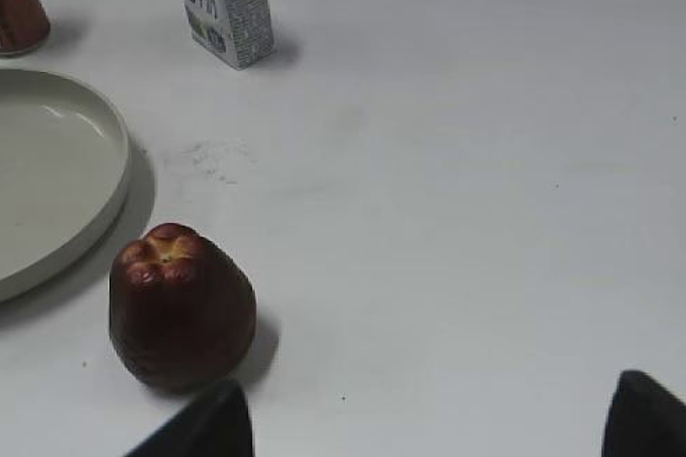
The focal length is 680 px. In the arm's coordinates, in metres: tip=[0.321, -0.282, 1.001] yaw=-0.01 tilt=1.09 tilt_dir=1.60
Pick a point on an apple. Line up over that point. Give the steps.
Apple: at (180, 310)
Spot straight below the gripper: below the picture
Error right in the picture ≈ -0.125 m
Error up in the picture ≈ 0.135 m
Picture right, in the arm's axes = (cos(yaw), sin(yaw)) = (cos(-0.01), sin(-0.01)) = (1.000, -0.010)
Picture up, in the arm's axes = (-sin(yaw), cos(yaw)) = (0.010, 1.000)
Move = error right × picture right + error up × picture up = -0.125 × (1.000, -0.010) + 0.135 × (0.010, 1.000) = (-0.124, 0.136) m
Goal = tip + move = (0.321, -0.282) + (-0.124, 0.136) = (0.197, -0.146) m
Length of the move = √((-0.124)² + 0.136²) = 0.184 m
Lined up before moving (within 0.02 m)? 0.184 ≥ 0.02, so no
